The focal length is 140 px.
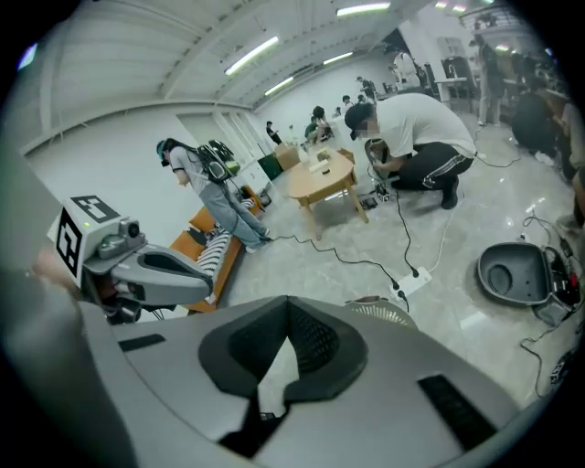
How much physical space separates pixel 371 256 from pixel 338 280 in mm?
262

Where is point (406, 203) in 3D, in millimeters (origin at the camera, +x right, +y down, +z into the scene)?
(929, -213, 904)

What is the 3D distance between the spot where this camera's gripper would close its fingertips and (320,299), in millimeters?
813

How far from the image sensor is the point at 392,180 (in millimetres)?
1123

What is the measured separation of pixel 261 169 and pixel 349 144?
2.096 meters

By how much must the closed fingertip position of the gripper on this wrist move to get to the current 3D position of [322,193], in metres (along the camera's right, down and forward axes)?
(0.219, -0.295, 0.774)

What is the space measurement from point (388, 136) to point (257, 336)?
0.994m

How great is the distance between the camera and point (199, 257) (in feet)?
4.518

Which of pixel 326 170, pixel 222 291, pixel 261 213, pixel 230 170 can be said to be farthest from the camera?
pixel 261 213

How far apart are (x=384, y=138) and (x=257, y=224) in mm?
1428

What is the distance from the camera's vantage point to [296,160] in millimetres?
3596

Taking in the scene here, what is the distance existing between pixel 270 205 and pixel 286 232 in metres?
1.087

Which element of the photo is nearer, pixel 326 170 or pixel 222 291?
pixel 326 170

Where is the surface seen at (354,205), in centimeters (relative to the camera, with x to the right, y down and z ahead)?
(61.3, -23.7, 123.9)

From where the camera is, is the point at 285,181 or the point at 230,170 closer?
the point at 230,170

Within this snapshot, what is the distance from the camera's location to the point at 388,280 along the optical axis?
0.644 m

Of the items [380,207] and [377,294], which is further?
[380,207]

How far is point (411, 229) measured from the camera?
29.42 inches

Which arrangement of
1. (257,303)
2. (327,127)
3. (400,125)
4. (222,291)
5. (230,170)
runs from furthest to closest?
(327,127) > (222,291) > (230,170) > (400,125) > (257,303)

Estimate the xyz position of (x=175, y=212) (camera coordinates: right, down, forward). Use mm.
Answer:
(-1486, -226, 1482)

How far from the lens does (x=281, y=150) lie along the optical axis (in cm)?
357.2

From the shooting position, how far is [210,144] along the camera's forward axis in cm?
104.8

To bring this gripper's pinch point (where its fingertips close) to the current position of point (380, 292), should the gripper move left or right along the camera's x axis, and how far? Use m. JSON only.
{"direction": "right", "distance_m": 0.494}

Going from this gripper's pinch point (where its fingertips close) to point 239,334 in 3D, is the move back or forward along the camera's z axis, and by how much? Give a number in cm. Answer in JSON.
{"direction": "back", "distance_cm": 4.7}

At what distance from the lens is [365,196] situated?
1228mm

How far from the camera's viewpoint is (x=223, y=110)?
310.3 centimetres

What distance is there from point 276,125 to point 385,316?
19.732 ft
